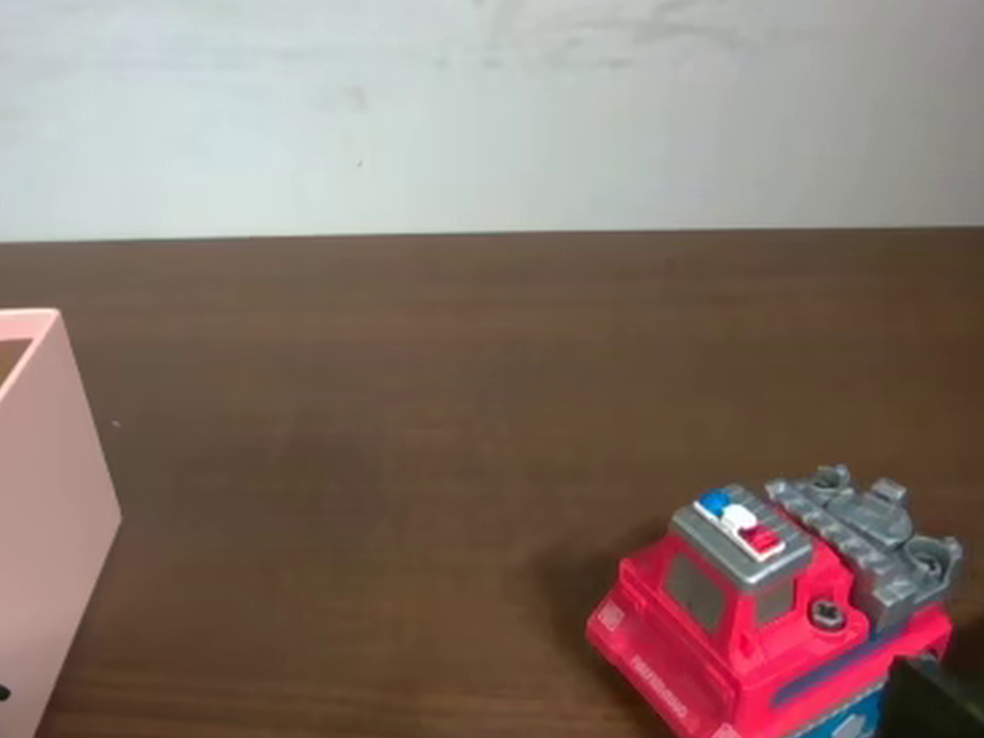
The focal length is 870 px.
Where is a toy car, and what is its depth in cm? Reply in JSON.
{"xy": [757, 621], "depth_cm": 23.6}
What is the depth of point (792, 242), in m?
0.58
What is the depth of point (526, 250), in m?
0.59
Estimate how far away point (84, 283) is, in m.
0.57
